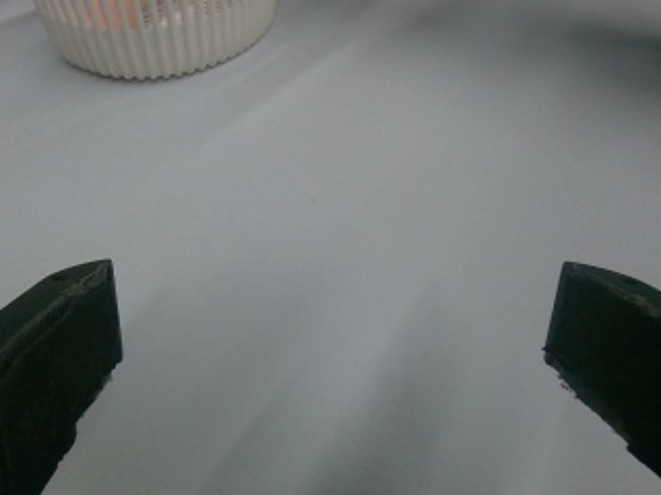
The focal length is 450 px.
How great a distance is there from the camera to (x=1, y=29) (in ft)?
0.90

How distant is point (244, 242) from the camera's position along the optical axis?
0.18 m

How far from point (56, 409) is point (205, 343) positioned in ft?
0.27

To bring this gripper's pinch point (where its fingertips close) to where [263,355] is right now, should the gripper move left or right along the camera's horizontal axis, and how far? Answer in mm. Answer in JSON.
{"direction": "left", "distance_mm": 23}

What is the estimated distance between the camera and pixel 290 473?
12.6 centimetres

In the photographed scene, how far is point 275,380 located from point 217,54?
0.20 m

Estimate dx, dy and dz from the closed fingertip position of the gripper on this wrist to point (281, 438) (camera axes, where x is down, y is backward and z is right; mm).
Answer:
(50, -19, -15)

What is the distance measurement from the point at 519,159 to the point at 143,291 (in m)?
0.19

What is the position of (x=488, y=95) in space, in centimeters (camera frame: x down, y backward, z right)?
(-8.8, -26.7, 9.1)

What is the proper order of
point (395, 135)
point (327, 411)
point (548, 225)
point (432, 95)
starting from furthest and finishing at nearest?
point (432, 95)
point (395, 135)
point (548, 225)
point (327, 411)

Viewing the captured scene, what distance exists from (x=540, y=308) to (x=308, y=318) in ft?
0.28

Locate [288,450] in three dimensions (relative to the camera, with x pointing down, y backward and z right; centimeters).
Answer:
(5.9, -13.0, -1.3)

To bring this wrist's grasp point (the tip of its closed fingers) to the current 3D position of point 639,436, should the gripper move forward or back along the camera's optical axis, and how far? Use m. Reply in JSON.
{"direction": "back", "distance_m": 0.037}

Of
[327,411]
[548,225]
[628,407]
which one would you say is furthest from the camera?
[548,225]

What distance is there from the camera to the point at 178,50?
0.775 feet

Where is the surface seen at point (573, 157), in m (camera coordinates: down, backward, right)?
(-0.045, -0.234, 0.121)

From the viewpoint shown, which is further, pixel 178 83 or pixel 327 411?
pixel 178 83

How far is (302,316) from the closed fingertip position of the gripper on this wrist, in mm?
51

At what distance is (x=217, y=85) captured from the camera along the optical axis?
250 mm

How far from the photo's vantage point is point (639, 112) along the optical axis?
268mm

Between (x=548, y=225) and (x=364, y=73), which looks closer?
(x=548, y=225)

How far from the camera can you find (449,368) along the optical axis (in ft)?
0.50

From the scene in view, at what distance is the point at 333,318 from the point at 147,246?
0.08 meters

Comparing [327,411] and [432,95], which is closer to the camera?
[327,411]

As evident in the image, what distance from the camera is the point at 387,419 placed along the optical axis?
13.9cm

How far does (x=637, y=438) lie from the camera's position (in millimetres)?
76

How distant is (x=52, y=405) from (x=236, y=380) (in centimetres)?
8.1
